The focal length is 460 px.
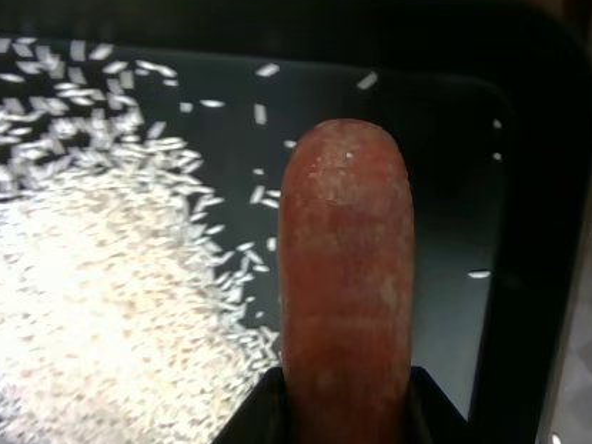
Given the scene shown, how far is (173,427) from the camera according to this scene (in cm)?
17.3

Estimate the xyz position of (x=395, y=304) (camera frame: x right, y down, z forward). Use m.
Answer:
(0.018, 0.015, 0.081)

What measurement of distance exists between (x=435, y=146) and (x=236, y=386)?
10.7cm

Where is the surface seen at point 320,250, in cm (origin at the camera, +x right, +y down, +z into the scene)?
(0.4, 0.5, 8.0)

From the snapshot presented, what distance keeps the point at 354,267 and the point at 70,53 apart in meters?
0.145

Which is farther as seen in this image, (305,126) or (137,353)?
(137,353)

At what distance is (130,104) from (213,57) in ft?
0.112

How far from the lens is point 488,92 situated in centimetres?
13.9

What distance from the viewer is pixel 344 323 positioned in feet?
0.259

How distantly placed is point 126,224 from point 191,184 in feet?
0.095

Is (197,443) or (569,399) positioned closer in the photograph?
(569,399)

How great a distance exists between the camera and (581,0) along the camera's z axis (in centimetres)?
13.0

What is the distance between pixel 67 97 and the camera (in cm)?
17.3

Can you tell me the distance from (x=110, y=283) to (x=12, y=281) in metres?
0.041

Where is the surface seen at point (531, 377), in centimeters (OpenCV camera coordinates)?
(7.4, 4.9, 13.9)

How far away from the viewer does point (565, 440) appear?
0.463ft

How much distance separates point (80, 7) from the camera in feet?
0.549

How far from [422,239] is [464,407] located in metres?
0.058

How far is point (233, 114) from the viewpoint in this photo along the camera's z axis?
159 millimetres

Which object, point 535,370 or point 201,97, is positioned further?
point 201,97

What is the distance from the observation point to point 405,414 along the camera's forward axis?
0.078 m
